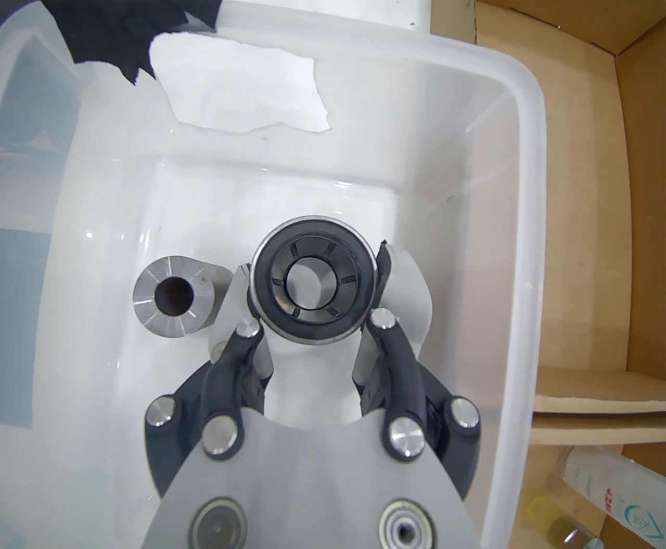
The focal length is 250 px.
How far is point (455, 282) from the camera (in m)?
0.110
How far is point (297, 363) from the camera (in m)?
0.164
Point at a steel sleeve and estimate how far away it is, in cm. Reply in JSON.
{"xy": [173, 303], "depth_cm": 11.9}
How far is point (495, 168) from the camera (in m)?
0.093
